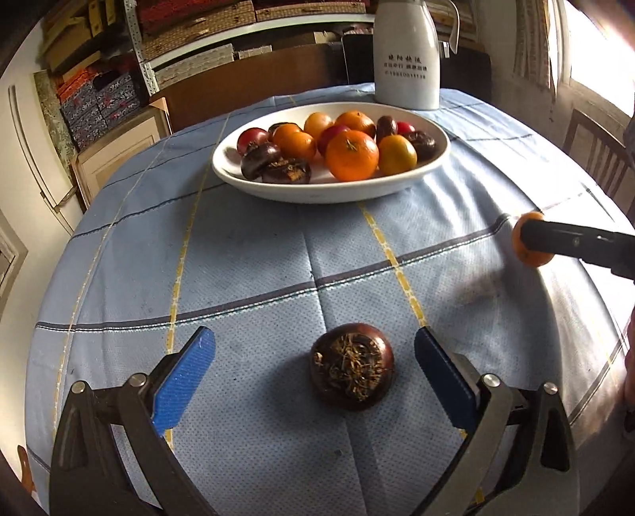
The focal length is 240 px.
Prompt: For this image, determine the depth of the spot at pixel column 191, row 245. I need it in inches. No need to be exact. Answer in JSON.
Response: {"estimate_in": 8}

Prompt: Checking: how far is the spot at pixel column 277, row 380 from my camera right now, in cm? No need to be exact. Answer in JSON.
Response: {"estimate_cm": 12}

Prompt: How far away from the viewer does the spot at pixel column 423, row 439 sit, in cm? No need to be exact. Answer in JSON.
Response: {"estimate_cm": 9}

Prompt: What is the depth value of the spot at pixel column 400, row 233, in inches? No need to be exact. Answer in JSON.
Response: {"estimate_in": 7}

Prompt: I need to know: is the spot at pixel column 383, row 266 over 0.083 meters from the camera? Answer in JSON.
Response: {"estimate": true}

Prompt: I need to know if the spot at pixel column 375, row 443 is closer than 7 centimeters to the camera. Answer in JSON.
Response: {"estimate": false}

